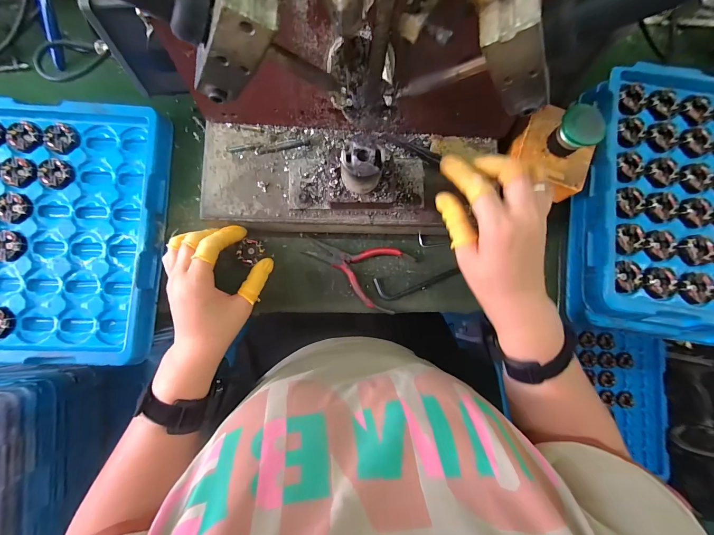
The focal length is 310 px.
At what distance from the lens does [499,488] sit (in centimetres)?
21.6

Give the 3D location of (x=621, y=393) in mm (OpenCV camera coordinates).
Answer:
(540, 258, 634)

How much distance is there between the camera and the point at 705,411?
0.63 metres

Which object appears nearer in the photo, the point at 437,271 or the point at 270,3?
the point at 270,3

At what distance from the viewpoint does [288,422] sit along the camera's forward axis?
0.26 meters

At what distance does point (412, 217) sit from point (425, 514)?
237mm

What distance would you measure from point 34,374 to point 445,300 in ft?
1.89

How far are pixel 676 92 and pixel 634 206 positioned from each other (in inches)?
5.78

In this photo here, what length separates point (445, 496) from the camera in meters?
0.21

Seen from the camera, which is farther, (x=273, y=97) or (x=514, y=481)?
(x=273, y=97)

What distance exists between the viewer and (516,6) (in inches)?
4.55

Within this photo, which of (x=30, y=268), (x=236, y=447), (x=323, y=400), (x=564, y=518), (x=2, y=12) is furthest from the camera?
(x=2, y=12)

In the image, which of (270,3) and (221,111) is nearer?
(270,3)

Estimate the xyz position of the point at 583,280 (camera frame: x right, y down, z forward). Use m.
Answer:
(0.231, 0.013, 0.317)

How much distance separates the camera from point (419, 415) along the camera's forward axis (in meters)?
0.26

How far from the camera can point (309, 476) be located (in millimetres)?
221

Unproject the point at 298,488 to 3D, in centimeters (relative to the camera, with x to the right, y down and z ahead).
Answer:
(-4.0, 15.2, 21.3)

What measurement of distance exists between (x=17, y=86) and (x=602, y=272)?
649 mm

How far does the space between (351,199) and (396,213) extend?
0.05 meters

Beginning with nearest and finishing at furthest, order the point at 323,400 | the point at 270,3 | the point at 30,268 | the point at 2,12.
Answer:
the point at 270,3 < the point at 323,400 < the point at 30,268 < the point at 2,12

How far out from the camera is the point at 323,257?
34.1 centimetres

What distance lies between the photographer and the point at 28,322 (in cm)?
32.2

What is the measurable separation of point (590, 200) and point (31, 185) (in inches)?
23.34
